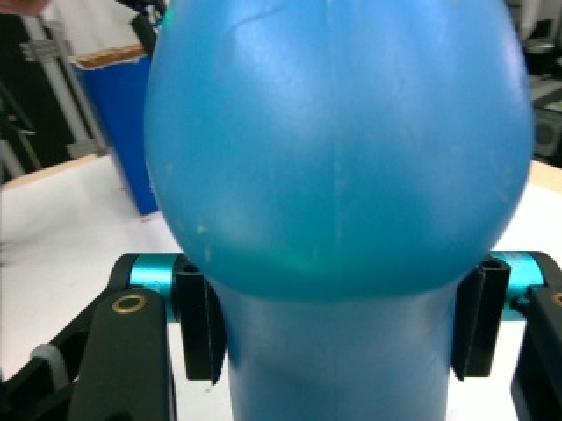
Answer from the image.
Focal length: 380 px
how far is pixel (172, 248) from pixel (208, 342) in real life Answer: 31 centimeters
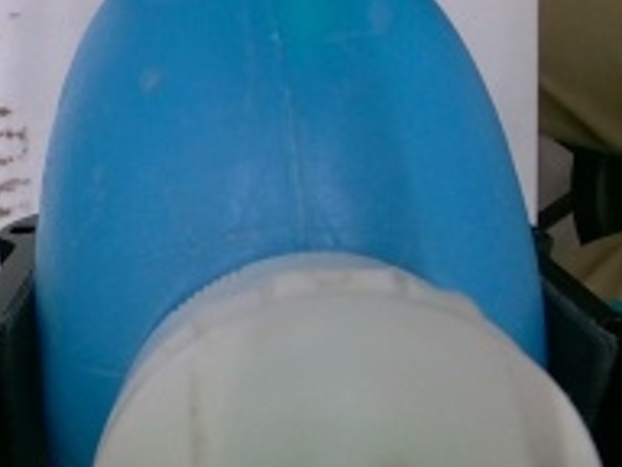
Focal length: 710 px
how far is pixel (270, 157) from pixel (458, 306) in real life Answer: 3 centimeters
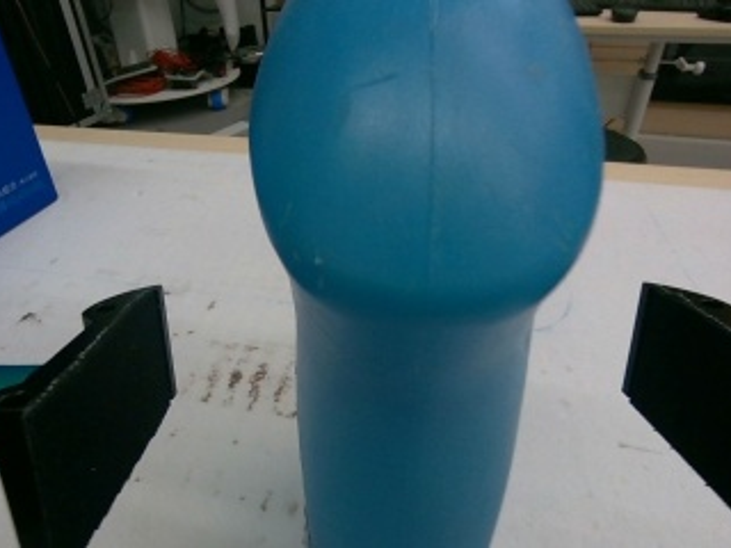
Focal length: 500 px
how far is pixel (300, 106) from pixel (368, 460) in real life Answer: 6 centimeters
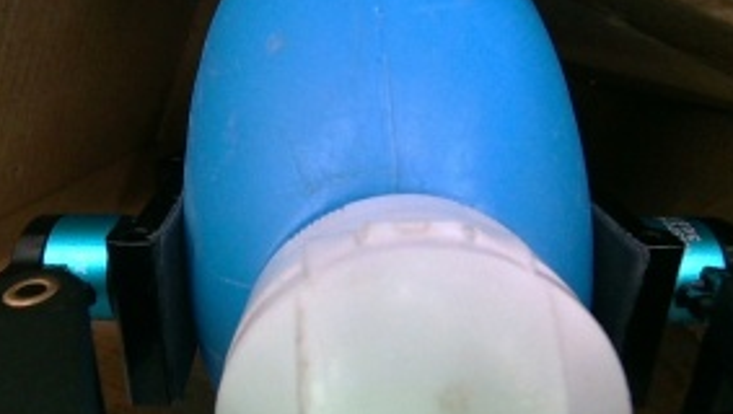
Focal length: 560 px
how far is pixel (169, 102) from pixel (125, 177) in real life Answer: 4 centimeters
